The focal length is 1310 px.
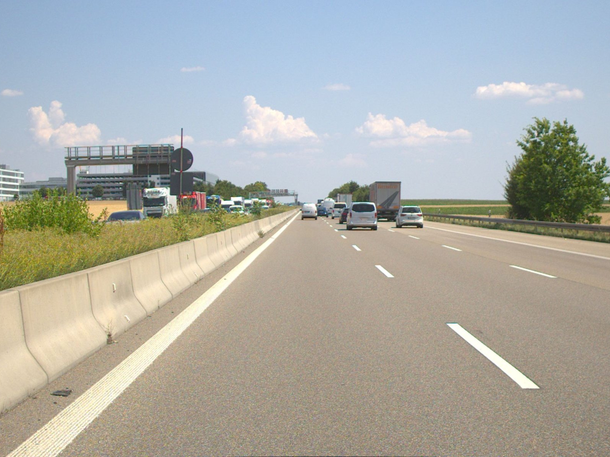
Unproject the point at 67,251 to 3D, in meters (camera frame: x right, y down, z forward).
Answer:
(-2.98, 0.28, 16.41)

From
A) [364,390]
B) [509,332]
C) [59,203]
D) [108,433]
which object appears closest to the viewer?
[108,433]

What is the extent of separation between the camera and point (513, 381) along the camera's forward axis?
1165 cm

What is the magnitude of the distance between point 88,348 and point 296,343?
9.31 feet

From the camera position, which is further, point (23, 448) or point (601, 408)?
point (601, 408)

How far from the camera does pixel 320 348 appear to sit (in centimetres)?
1440

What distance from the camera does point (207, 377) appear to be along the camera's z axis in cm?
1186

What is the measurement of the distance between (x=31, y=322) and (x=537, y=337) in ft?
22.4

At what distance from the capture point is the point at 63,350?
12038mm

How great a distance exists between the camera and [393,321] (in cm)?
1777

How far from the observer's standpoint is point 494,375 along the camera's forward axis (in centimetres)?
1206

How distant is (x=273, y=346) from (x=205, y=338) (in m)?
1.24

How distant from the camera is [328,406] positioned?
10.2 meters

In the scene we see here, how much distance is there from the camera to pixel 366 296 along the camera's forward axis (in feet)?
74.6

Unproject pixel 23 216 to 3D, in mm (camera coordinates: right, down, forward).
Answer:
(-4513, -193, 20984)

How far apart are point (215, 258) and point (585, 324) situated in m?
14.3

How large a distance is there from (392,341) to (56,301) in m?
4.45

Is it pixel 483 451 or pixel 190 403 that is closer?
pixel 483 451

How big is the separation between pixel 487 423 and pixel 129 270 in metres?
8.47

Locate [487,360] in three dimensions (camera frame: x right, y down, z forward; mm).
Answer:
(1852, 1338, 13253)

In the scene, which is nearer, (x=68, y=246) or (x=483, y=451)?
(x=483, y=451)

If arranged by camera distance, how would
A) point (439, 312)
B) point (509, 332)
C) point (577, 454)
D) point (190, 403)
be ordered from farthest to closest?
point (439, 312) → point (509, 332) → point (190, 403) → point (577, 454)

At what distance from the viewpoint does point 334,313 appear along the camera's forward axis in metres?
19.0
